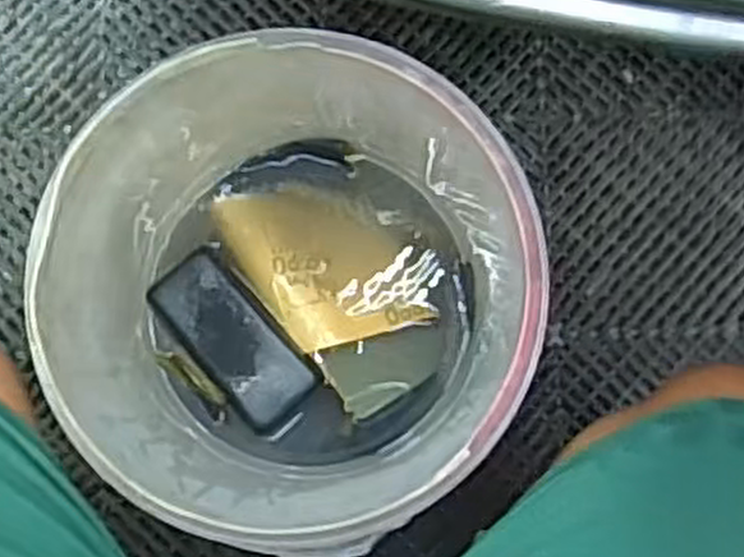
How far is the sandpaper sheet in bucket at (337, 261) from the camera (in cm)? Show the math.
Edges: (234, 264), (435, 264)
True size ≈ 16.3 cm
Size in the image = 435 - 234 = 201 px
Focal length ≈ 960 px
Distance = focal length · true size / size in the image = 960 · 16.3 / 201 = 77.9 cm
